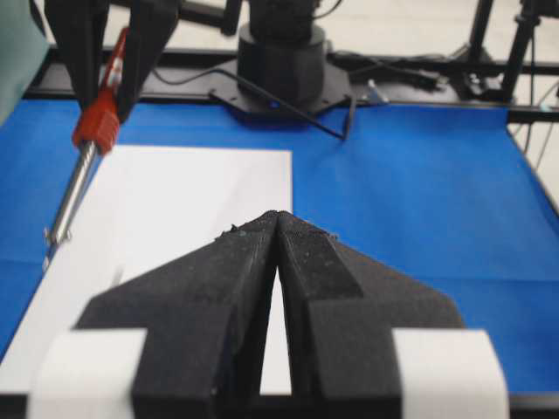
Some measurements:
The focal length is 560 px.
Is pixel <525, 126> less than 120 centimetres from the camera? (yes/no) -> Yes
